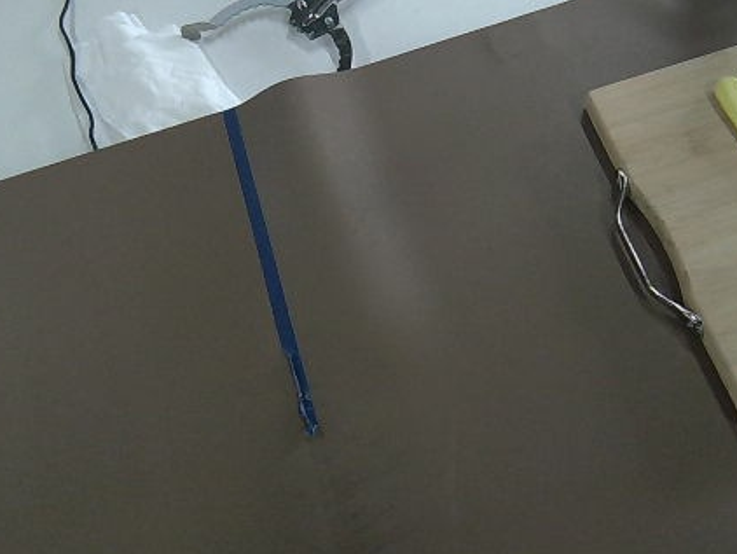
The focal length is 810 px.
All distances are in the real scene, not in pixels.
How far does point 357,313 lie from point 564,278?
13.3 centimetres

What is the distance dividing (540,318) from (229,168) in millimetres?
243

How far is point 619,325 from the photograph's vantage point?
0.490 metres

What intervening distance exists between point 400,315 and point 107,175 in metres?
0.243

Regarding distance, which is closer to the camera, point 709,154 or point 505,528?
point 505,528

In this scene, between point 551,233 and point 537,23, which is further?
point 537,23

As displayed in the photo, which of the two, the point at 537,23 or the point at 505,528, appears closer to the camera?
the point at 505,528

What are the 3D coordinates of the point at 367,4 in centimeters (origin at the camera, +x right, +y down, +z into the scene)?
(-0.1, -26.1, 76.5)

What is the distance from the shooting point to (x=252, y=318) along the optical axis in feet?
1.732

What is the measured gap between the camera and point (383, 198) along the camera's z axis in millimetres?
550

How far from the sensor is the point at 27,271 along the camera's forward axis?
0.567 meters

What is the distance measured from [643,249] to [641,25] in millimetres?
183

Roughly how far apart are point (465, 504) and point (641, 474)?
99 mm

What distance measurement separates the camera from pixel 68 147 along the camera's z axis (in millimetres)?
733

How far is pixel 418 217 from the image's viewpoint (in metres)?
0.540

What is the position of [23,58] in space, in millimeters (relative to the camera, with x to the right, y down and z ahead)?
(-333, -211, 785)

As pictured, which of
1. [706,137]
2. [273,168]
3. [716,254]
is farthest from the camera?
[273,168]

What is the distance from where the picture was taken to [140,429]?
0.509 meters

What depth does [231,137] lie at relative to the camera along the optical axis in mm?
590

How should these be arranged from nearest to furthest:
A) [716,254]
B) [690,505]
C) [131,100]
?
[690,505]
[716,254]
[131,100]

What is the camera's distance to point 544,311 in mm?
501

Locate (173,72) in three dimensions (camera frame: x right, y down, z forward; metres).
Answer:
(-0.176, -0.185, 0.733)

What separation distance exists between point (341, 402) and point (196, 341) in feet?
0.342
